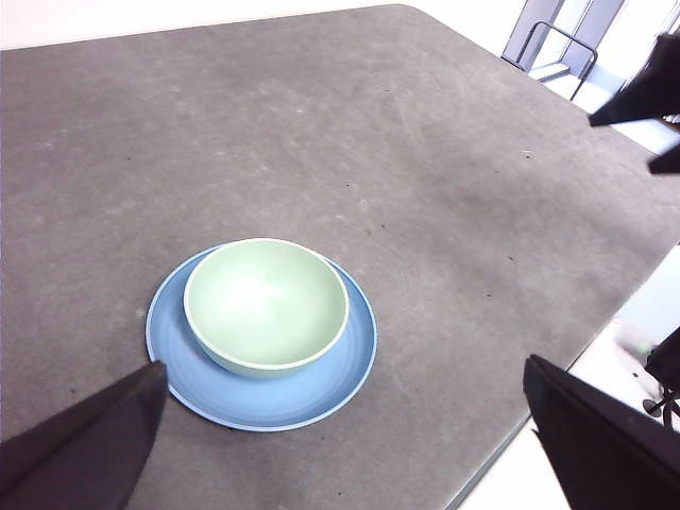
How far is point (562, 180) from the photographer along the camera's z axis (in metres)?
0.754

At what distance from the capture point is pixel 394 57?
922 mm

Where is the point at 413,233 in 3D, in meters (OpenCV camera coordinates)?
(0.081, -0.028, 0.590)

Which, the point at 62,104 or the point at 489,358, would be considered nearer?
the point at 489,358

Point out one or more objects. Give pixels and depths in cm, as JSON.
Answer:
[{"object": "plate", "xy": [330, 388], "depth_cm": 41.8}, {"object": "bowl", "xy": [267, 303], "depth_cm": 47.3}]

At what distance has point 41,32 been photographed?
67.8 centimetres

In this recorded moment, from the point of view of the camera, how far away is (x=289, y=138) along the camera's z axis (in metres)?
0.668

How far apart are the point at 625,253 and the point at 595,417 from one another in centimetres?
65.9

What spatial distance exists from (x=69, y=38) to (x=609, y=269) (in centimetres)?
82.4

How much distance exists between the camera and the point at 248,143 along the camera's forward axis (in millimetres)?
640

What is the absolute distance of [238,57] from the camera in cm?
78.9

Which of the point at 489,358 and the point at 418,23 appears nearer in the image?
the point at 489,358

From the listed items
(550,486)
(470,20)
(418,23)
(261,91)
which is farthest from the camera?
(470,20)

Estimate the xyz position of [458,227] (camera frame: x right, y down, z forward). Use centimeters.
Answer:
(14.1, -3.6, 61.7)

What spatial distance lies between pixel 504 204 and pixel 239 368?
45.1cm

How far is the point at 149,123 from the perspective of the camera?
623mm

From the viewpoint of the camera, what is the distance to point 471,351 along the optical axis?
19.17 inches

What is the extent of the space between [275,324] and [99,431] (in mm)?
363
